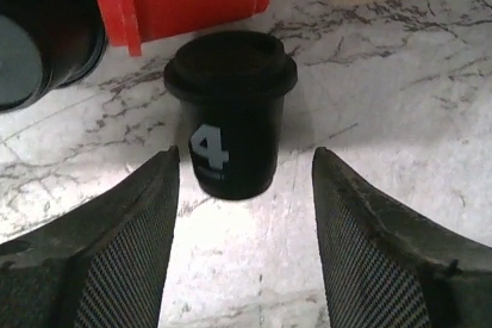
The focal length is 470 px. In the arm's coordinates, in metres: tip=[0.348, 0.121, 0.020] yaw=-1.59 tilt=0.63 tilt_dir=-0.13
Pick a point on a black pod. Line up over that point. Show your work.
Black pod: at (232, 79)
Going straight down, the gripper lands at: (234, 163)
Error right in the picture ≈ -0.002 m
Error up in the picture ≈ 0.032 m
Picture right, in the arm's axes = (cos(yaw), sin(yaw)) = (cos(-1.59), sin(-1.59)) = (-0.019, -1.000)
Picture up, in the arm's axes = (-sin(yaw), cos(yaw)) = (1.000, -0.019)
Move = error right * picture right + error up * picture up = -0.002 * (-0.019, -1.000) + 0.032 * (1.000, -0.019) = (0.032, 0.001) m
New position = tip + move = (0.348, 0.121) + (0.032, 0.001) = (0.380, 0.122) m
Distance to move = sqrt(0.032^2 + 0.001^2) = 0.032 m
Lined up already (within 0.02 m)? 0.032 >= 0.02, so no
